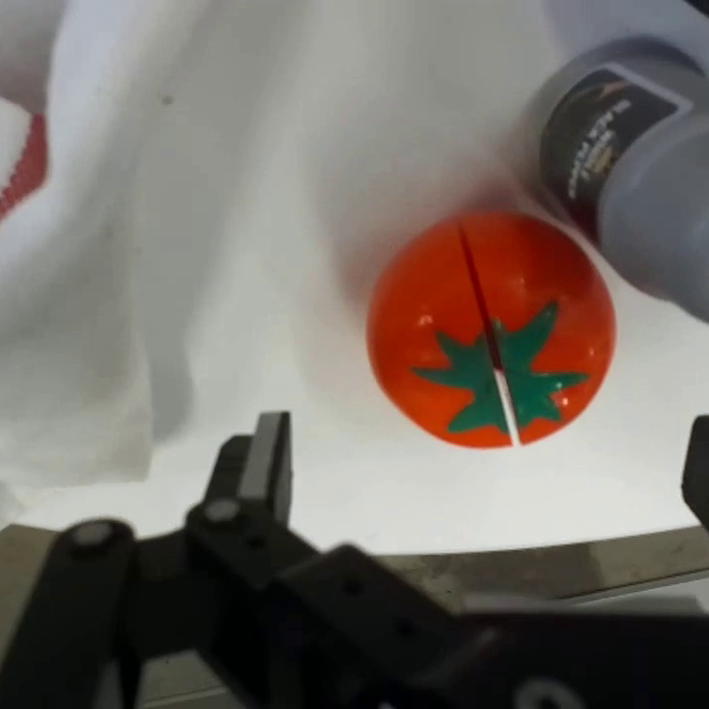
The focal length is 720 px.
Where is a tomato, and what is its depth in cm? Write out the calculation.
Position in the image: (491, 323)
Edge pixels: (367, 329), (613, 329)
Apparent size = 613 - 367 = 246 px
True size ≈ 5.8 cm
Distance = focal length * true size / apparent size = 720 * 5.8 / 246 = 17.0 cm
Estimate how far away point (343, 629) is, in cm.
8.5
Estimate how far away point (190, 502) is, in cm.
24.5
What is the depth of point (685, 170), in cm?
12.2
